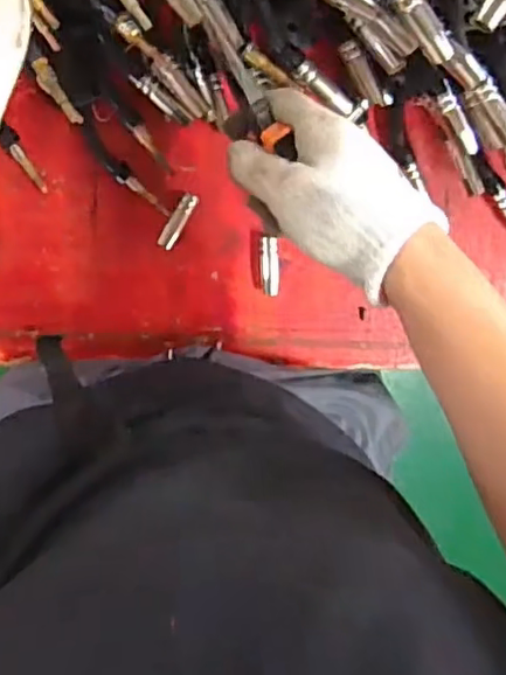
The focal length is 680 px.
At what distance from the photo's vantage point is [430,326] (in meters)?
0.38

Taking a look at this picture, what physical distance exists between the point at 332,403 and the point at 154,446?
254 millimetres

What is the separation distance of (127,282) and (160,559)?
1.080 feet

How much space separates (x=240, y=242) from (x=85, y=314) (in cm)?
15.4

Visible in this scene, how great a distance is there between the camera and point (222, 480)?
381 millimetres

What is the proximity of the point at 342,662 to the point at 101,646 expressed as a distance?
0.09 meters

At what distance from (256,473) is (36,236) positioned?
1.024 feet

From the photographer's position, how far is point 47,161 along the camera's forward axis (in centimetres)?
56.1

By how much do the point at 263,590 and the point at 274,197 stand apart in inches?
7.88

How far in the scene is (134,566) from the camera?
318 mm

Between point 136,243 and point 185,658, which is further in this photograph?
point 136,243

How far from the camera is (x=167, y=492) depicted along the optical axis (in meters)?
0.37

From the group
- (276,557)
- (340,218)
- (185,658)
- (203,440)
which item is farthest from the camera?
(203,440)

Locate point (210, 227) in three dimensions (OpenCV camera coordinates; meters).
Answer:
(-0.039, -0.101, 0.608)

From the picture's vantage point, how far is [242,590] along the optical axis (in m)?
0.31

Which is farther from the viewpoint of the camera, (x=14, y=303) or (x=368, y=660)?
(x=14, y=303)

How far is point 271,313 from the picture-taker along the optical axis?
0.64 meters

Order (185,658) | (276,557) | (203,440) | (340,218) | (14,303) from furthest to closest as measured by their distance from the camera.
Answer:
(14,303)
(203,440)
(340,218)
(276,557)
(185,658)

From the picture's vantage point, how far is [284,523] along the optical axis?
0.35 m

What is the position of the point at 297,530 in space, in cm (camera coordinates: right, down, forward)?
(1.9, 8.8, 34.8)

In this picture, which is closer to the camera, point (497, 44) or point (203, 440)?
point (203, 440)

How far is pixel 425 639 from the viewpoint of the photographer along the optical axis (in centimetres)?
31.8

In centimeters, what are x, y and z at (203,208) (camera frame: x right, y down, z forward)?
(-4.5, -11.7, 60.1)
